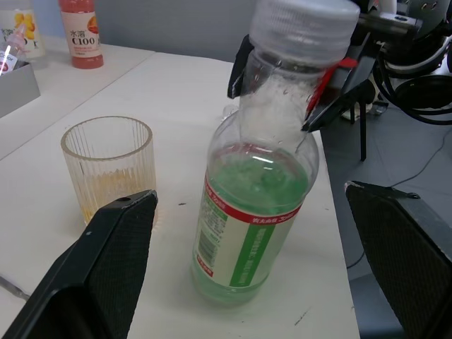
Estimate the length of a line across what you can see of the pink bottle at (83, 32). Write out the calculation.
True span ≈ 5.9 cm
Edge pixels: (66, 36), (97, 30)
Apparent span = √((97 - 66)² + (36 - 30)²) = 32 px
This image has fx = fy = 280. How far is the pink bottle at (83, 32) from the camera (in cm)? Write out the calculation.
Distance from the camera = focal length · true span / apparent span = 280 · 5.9 / 32 = 51.6 cm
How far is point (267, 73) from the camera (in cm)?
12.3
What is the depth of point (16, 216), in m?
0.26
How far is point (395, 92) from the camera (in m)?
0.30
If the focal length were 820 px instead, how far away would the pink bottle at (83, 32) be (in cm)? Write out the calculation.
Distance from the camera = focal length · true span / apparent span = 820 · 5.9 / 32 = 151.2 cm
